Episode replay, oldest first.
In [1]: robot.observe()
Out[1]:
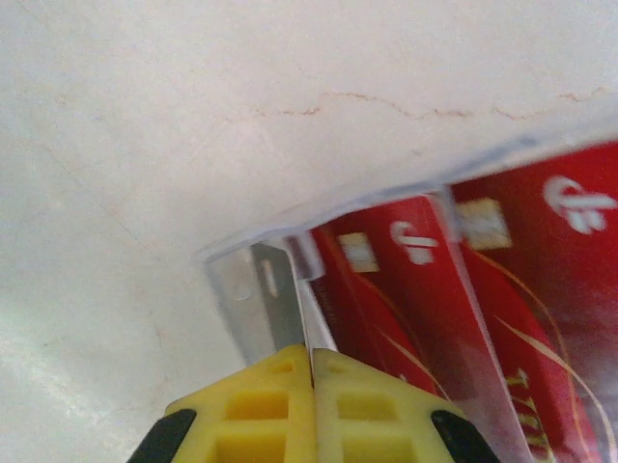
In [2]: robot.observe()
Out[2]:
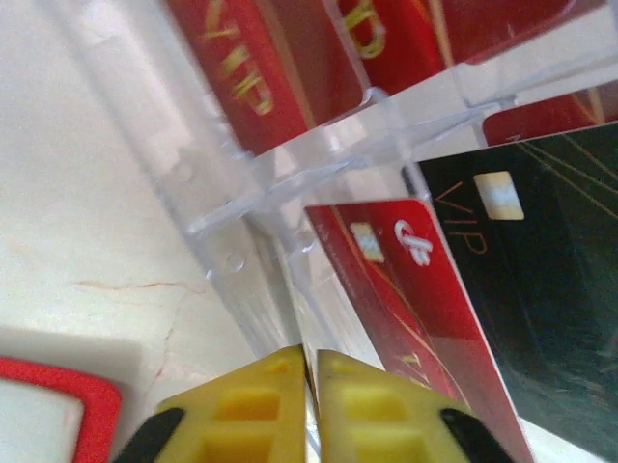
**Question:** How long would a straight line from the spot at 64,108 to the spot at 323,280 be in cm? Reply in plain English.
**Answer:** In the real scene, the spot at 64,108 and the spot at 323,280 are separated by 10.7 cm, point to point.

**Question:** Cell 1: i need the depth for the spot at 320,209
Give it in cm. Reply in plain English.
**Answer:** The range from the camera to the spot at 320,209 is 14.4 cm.

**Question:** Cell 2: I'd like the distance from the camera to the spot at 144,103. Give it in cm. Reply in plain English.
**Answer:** The camera is separated from the spot at 144,103 by 12.6 cm.

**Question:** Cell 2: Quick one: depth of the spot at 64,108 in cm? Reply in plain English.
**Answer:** The estimated depth of the spot at 64,108 from the camera is 12.2 cm.

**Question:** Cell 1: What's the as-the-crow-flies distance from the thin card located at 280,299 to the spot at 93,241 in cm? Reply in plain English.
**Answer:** Taking depth into account, the thin card located at 280,299 and the spot at 93,241 are 6.6 cm apart.

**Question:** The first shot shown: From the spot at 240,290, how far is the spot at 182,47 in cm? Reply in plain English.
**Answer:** The 3D distance between the spot at 240,290 and the spot at 182,47 comes to 8.7 cm.

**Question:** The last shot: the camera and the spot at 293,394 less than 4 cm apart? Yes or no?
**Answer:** no

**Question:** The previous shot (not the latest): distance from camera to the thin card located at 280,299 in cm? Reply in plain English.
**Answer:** The z-distance from the camera to the thin card located at 280,299 is 13.6 cm.

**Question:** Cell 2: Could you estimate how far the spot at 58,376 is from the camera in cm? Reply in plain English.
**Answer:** The estimated depth of the spot at 58,376 from the camera is 13.4 cm.

